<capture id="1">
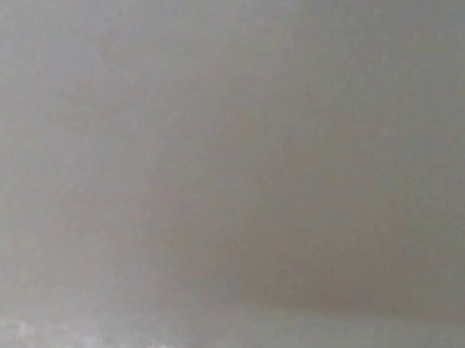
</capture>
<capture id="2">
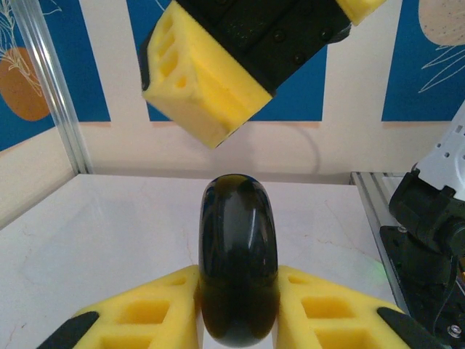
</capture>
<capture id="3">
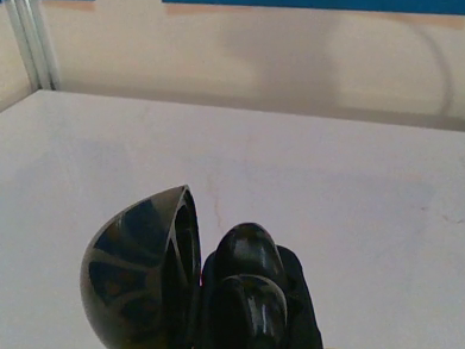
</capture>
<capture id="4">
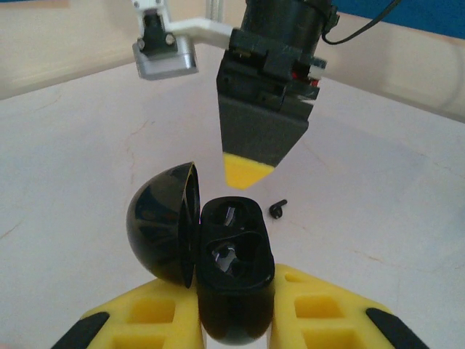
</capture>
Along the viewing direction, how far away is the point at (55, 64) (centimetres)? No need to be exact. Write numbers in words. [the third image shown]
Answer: eighty-one centimetres
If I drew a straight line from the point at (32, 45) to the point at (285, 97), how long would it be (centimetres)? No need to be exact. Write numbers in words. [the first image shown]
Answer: four centimetres
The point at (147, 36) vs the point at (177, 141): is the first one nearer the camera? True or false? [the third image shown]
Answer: false
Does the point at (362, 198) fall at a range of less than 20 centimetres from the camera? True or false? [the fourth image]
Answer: false
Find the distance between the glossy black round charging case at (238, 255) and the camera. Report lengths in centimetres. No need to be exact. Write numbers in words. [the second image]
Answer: six centimetres
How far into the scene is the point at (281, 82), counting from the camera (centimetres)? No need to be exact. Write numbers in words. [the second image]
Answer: fifteen centimetres
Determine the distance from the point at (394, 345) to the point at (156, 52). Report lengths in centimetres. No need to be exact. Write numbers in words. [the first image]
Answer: six centimetres
